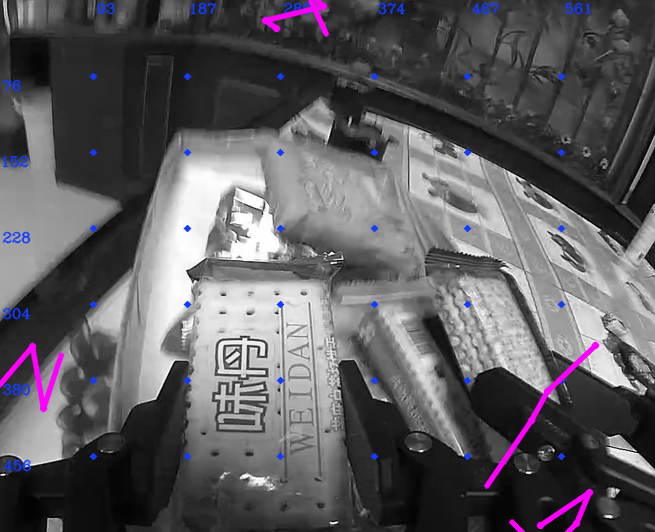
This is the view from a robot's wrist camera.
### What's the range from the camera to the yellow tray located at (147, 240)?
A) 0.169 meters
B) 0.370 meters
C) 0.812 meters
A) 0.169 meters

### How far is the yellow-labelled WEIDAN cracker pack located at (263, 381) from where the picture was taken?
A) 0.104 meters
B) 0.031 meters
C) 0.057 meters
A) 0.104 meters

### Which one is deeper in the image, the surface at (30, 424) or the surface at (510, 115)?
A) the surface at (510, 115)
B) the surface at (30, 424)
A) the surface at (510, 115)

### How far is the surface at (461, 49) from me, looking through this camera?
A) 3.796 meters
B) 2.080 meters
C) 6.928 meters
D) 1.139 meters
D) 1.139 meters

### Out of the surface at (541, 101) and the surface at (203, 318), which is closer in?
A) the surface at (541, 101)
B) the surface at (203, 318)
B) the surface at (203, 318)

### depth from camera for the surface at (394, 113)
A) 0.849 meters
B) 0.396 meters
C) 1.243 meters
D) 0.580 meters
C) 1.243 meters

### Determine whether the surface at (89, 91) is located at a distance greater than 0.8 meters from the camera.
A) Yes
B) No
A) Yes

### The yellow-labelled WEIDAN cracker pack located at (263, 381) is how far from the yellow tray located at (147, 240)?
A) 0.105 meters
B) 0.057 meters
A) 0.105 meters

